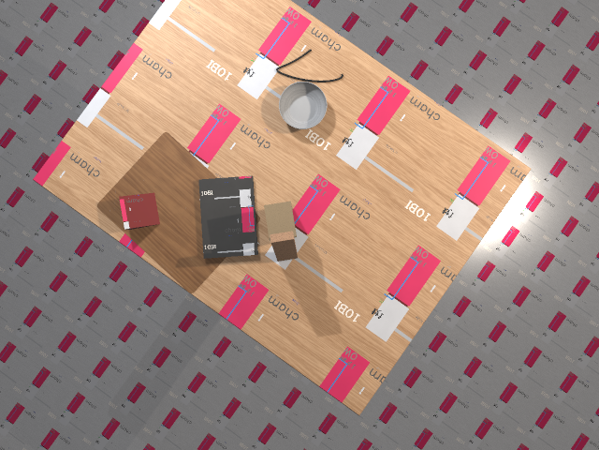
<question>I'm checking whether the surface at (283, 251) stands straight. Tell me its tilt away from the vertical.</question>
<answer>About 18°.</answer>
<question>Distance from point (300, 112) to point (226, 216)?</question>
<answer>About 31.8 cm.</answer>
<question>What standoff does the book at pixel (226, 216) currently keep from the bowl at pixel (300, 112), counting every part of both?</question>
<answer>About 15.3 cm.</answer>
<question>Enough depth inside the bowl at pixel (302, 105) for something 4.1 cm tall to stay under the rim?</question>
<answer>No.</answer>
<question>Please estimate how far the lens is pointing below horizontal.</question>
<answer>About 88°.</answer>
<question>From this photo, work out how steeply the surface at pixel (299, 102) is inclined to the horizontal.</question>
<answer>About 1°.</answer>
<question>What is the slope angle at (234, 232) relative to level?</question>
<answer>About 0°.</answer>
